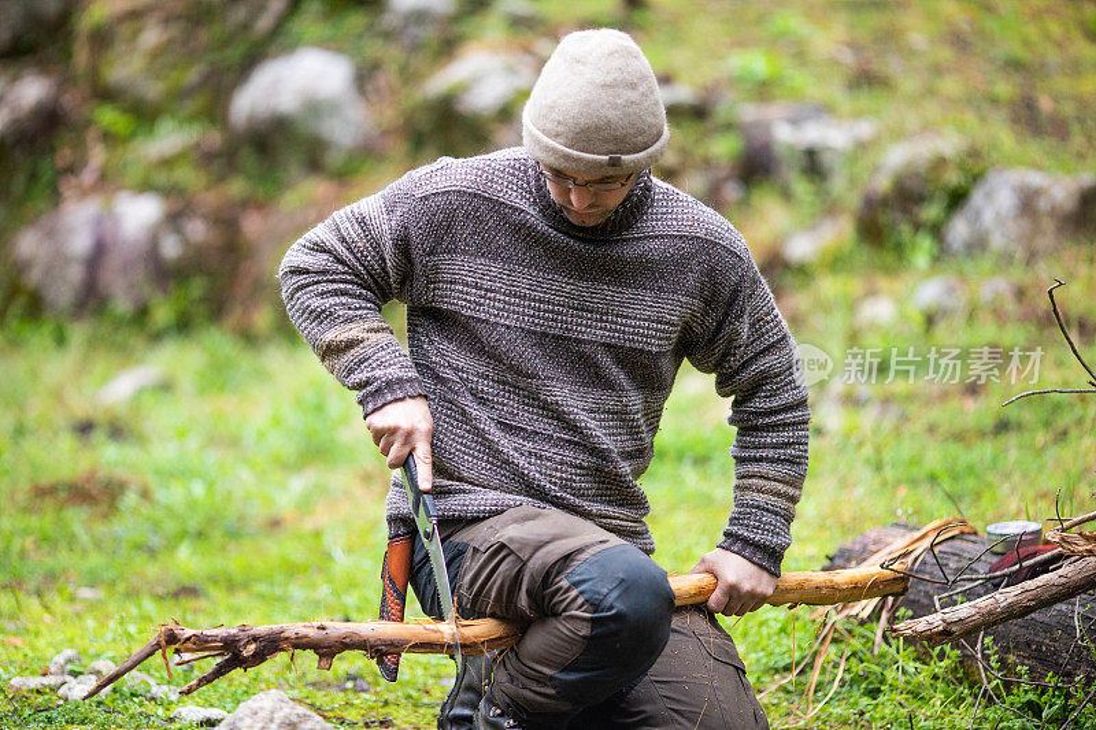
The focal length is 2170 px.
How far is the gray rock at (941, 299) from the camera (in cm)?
1197.7
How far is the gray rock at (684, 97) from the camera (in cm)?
1564.1
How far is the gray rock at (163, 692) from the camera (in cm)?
589.1
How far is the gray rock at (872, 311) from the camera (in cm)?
1226.6
